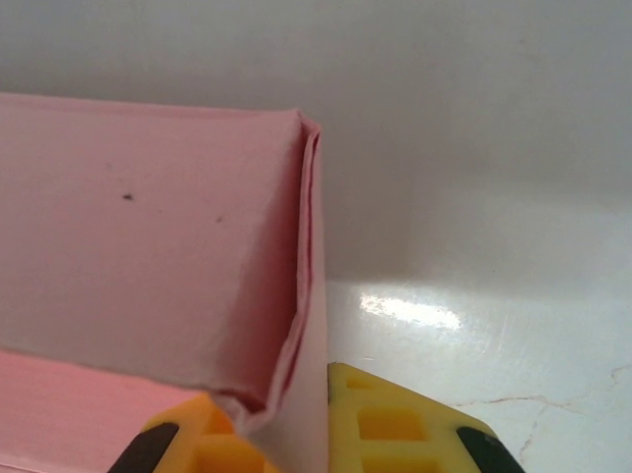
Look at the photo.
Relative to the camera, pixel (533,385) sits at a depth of 11.6 centimetres.
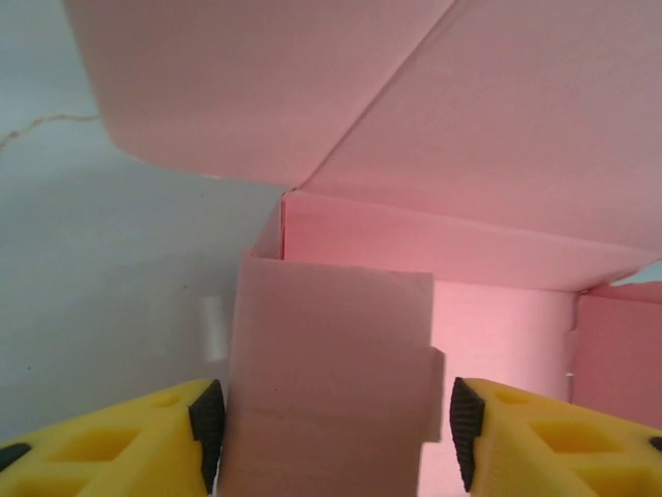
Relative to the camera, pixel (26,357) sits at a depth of 10.9 centimetres.
